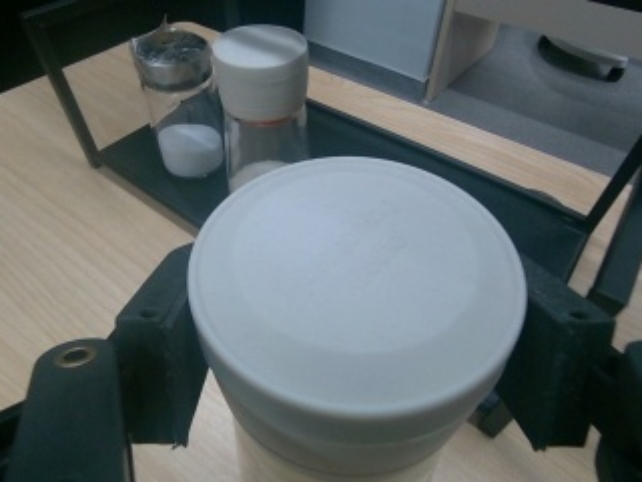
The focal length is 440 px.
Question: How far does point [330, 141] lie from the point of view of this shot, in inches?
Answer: 17.9 inches

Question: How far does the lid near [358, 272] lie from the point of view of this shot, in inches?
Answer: 3.0 inches

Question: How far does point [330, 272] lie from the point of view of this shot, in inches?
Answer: 3.0 inches

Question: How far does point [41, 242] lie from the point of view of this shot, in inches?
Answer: 14.5 inches

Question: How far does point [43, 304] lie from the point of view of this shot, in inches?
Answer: 12.8 inches

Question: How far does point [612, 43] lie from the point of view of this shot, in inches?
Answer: 50.1 inches

